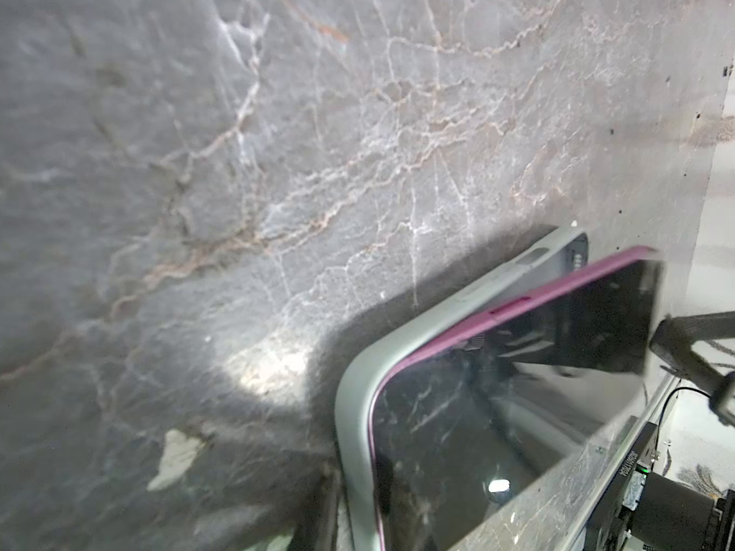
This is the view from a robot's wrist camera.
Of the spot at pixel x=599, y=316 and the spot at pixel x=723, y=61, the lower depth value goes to the spot at pixel x=599, y=316.
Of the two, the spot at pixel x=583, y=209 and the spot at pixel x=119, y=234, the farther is the spot at pixel x=583, y=209.
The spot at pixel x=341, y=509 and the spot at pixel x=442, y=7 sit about 5 inches from each other.
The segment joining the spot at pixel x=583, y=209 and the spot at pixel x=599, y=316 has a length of 3 inches.
